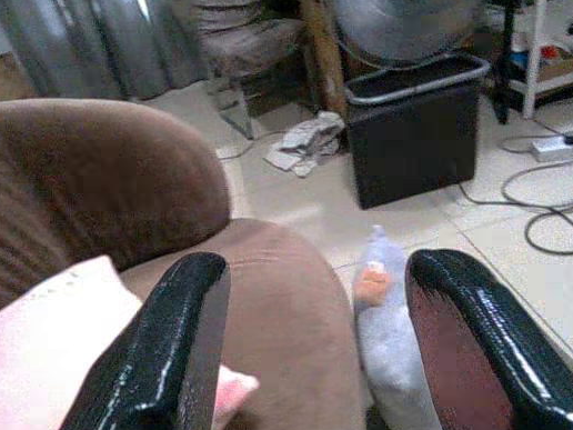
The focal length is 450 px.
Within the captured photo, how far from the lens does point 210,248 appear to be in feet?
2.615

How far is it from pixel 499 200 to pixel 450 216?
0.480ft

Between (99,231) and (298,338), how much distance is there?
1.318 feet

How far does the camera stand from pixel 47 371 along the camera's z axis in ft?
1.523

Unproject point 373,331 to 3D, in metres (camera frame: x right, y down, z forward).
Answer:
(0.116, 0.156, 0.601)

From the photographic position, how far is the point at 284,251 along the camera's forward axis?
0.745 meters

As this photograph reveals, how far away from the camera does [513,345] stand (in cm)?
6.4

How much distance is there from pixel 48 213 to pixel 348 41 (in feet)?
2.902

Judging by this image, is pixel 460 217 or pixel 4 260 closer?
pixel 4 260

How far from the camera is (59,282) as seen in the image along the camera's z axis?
599 mm

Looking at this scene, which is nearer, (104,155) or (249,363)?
(249,363)

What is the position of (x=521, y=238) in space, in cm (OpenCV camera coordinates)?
(59.1, 5.9, 114.4)

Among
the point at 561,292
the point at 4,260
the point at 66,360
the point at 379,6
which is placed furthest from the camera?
the point at 379,6

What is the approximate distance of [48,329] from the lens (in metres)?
0.520

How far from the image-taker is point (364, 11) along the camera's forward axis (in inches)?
46.52

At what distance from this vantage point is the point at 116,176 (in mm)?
752

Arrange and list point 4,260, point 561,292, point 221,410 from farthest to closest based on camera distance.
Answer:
point 561,292, point 4,260, point 221,410

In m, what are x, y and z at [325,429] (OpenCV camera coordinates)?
(0.043, 0.236, 0.493)

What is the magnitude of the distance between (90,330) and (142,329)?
1.606ft

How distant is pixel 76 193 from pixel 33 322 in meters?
0.264

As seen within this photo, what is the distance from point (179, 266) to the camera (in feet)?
0.299

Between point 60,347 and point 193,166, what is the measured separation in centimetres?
38.3

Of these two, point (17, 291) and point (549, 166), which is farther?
point (549, 166)
